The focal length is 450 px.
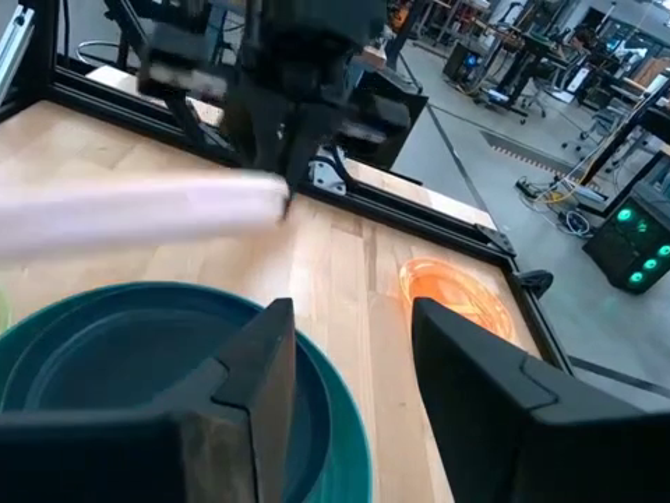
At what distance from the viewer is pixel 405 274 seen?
601 millimetres

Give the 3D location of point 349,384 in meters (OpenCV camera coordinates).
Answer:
(0.013, 0.122, 0.416)

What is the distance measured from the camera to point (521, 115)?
548.4 cm

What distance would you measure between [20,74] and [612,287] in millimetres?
3483

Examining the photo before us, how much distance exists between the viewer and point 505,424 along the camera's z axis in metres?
0.07

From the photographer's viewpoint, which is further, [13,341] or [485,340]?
[13,341]

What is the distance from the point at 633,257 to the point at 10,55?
11.557ft

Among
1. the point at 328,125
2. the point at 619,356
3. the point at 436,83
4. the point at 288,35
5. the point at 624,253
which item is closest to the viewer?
the point at 288,35

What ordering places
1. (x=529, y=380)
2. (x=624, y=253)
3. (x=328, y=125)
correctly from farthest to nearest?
(x=624, y=253), (x=328, y=125), (x=529, y=380)

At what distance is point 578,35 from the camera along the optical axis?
194.70 inches

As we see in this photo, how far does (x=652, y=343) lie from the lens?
2.73 m

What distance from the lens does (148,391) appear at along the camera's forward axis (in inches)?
11.10

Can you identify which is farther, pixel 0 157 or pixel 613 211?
pixel 613 211

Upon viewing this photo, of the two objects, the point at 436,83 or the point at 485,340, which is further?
the point at 436,83

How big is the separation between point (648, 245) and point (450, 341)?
11.730ft

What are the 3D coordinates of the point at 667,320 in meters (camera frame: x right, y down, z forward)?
(2.156, 0.449, 3.065)

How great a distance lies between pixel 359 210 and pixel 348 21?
43.4 centimetres

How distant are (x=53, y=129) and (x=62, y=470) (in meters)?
0.63

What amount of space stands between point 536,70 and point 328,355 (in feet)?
18.65

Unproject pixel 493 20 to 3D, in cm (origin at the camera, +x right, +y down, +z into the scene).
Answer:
(175.2, -256.9, 513.5)

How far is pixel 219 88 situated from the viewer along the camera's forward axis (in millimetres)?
271

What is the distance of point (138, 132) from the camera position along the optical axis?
60.9 centimetres

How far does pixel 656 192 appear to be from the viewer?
11.234ft
